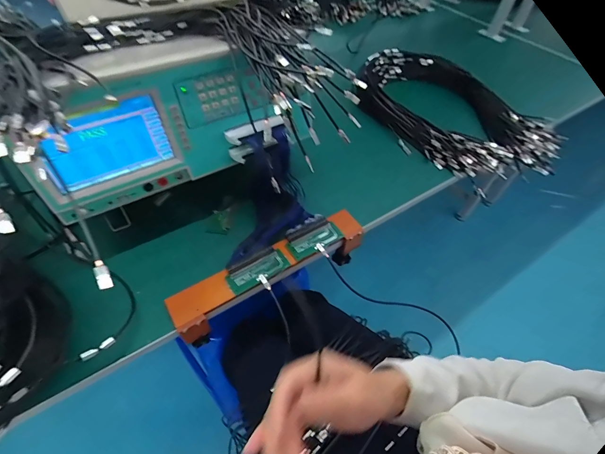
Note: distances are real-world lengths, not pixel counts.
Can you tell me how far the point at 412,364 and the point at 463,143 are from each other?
533 mm

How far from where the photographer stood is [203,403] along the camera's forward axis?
97.2 centimetres

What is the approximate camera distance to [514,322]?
5.217 ft

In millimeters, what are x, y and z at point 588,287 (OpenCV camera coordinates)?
(1397, 295, 1503)

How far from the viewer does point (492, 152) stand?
0.674m

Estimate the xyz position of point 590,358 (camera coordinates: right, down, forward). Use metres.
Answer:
(1.425, 0.651, 1.523)

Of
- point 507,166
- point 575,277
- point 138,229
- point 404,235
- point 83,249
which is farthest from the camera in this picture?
point 575,277

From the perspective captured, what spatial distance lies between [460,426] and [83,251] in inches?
21.87

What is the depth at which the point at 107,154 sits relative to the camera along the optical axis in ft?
1.380

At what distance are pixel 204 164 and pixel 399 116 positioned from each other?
468 mm

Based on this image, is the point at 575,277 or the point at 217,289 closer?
the point at 217,289

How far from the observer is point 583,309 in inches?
60.26

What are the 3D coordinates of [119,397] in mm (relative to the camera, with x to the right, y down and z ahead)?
(-526, 488, 881)

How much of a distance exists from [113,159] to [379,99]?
596 mm

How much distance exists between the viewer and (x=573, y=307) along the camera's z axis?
1.536 m

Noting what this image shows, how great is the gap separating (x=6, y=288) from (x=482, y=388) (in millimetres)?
544

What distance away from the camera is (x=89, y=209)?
0.434 metres

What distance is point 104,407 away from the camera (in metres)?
0.856

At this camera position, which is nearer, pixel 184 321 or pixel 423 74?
pixel 184 321

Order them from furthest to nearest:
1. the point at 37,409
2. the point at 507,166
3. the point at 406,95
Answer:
the point at 406,95
the point at 507,166
the point at 37,409

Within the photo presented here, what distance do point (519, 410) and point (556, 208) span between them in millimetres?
1606

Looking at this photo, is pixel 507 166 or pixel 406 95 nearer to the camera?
pixel 507 166

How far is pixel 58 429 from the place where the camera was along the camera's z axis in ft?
2.616
